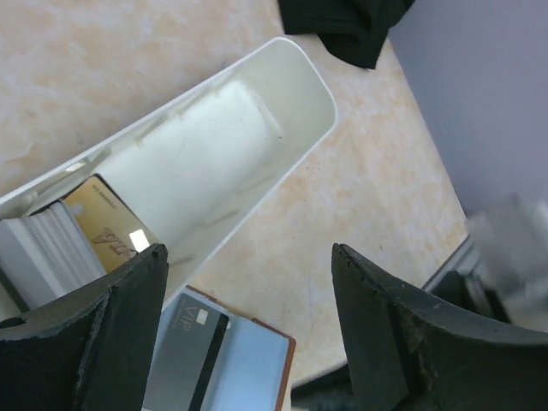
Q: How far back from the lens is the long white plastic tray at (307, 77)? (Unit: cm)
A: From the viewpoint of this photo, the long white plastic tray at (307, 77) is 37.9 cm away.
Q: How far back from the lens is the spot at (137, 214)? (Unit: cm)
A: From the viewpoint of this photo, the spot at (137, 214) is 29.9 cm away.
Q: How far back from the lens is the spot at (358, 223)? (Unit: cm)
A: From the viewpoint of this photo, the spot at (358, 223) is 49.0 cm away.
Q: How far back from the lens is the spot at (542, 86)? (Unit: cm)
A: From the viewpoint of this photo, the spot at (542, 86) is 62.2 cm away.
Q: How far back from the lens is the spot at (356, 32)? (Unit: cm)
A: From the viewpoint of this photo, the spot at (356, 32) is 52.1 cm away.
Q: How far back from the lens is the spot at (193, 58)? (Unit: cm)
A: From the viewpoint of this photo, the spot at (193, 58) is 37.9 cm away.
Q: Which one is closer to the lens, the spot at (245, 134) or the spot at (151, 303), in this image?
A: Between the spot at (245, 134) and the spot at (151, 303), the one that comes first in depth is the spot at (151, 303).
